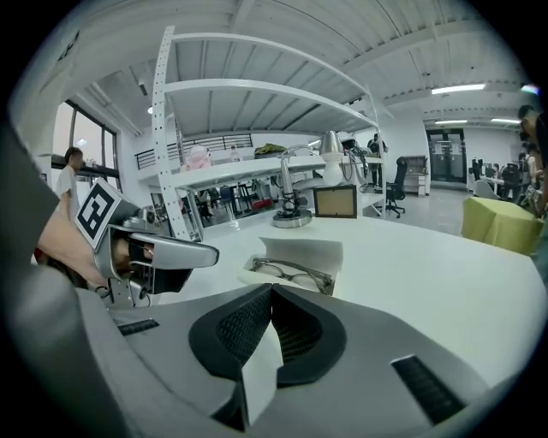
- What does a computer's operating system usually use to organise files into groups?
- Folders, also called directories
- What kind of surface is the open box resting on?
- It is resting on a smooth white tabletop.
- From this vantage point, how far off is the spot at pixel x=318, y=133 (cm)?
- The depth is 133.7 cm.
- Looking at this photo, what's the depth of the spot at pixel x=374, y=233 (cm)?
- Somewhere near 28.1 cm.
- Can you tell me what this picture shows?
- A wide-angle view from a gripper shows a white table with an open box, in front of a white metal shelf in a busy, open workspace with people in the background.
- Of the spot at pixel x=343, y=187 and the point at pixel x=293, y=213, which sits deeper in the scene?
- I'd go with the point at pixel x=293, y=213.
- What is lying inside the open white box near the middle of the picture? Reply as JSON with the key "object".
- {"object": "glasses"}
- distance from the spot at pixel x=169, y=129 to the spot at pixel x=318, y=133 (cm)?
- Straight line: 664.2 cm.
